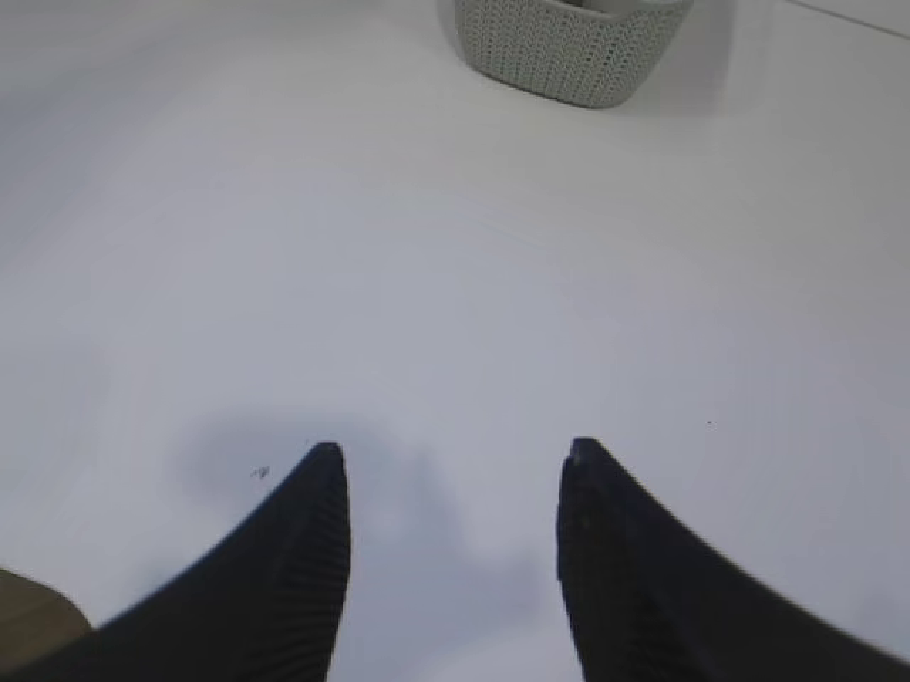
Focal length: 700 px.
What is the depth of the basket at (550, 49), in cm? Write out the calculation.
Actual span ≈ 12.5 cm
Opposite edges: (465, 53), (661, 53)
Span in pixels = 661 - 465 = 196 px
Depth = focal length · actual span / span in pixels = 700 · 12.5 / 196 = 44.6 cm
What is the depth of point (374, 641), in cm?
28.9
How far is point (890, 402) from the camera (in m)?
0.38
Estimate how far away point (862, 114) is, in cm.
50.1
